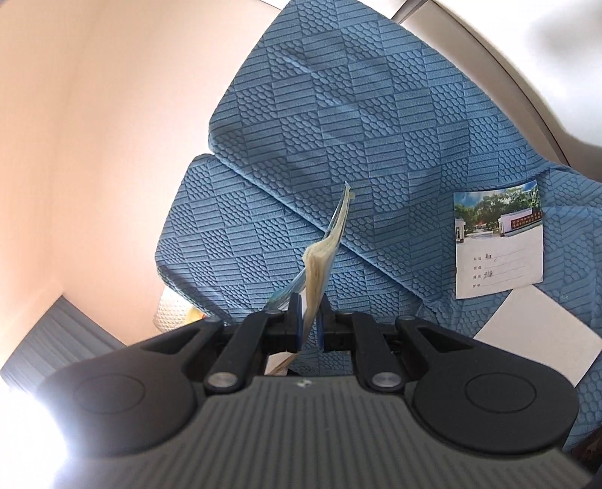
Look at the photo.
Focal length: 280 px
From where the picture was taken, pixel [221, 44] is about 1.20 metres away.
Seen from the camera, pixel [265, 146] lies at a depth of 0.42 metres.
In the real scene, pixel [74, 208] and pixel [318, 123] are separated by 2.15 metres, point to point.
